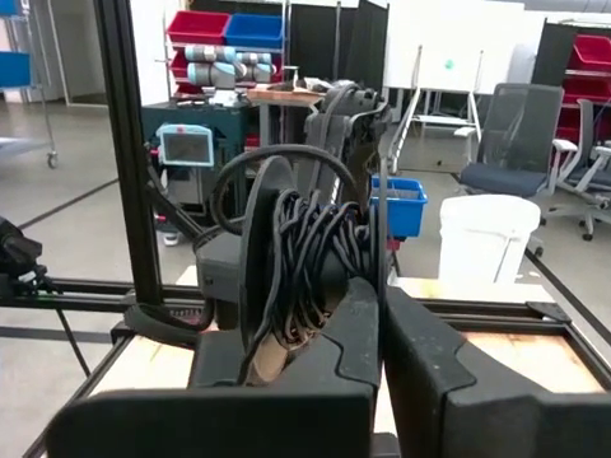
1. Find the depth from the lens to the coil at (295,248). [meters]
About 0.124 meters.
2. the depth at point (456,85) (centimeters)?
Its depth is about 432.2 centimeters.
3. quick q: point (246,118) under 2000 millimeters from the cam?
no
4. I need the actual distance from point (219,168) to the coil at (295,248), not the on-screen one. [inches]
About 100.1 inches.
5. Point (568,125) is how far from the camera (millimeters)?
3459 millimeters.
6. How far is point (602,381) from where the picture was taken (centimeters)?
56.9 centimeters or so.
